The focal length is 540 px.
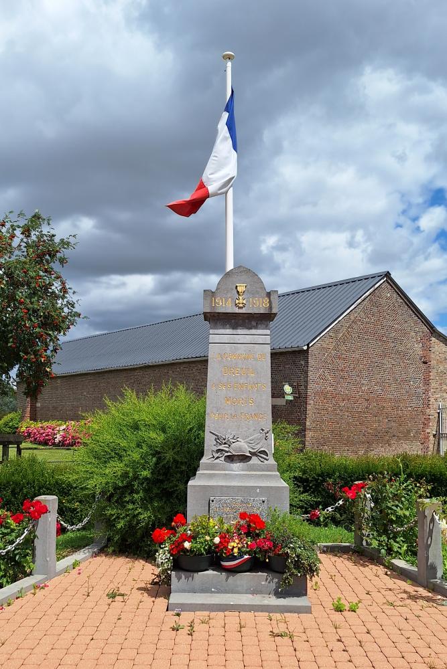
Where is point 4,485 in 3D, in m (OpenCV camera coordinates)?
(-3.42, 2.36, 8.48)

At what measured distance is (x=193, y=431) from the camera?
25.6 ft

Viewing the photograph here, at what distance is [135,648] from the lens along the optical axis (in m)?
4.30

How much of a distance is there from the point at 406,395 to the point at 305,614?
49.4 feet

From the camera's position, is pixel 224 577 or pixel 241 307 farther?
pixel 241 307

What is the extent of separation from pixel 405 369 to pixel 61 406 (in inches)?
744

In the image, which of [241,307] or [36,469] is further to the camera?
[36,469]

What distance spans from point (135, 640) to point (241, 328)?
11.4 ft

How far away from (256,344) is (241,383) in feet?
1.64

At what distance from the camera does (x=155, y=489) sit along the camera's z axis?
7176mm

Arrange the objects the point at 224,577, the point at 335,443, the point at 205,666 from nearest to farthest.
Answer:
the point at 205,666 < the point at 224,577 < the point at 335,443

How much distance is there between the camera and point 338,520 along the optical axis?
9.08 meters

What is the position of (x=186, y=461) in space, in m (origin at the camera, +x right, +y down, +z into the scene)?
(-0.50, 1.72, 7.33)

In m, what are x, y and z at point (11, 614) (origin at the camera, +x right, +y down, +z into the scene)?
(-1.95, 2.58, 5.00)

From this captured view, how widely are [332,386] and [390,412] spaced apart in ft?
9.74

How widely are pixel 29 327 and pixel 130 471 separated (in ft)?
19.3

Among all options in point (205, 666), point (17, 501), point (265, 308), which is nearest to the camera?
point (205, 666)

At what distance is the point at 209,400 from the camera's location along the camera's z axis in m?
6.46

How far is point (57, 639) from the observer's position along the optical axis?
446 cm

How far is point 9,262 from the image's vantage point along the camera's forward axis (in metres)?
11.9

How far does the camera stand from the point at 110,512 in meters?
7.04

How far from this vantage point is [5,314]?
11758mm

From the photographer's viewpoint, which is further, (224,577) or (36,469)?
(36,469)
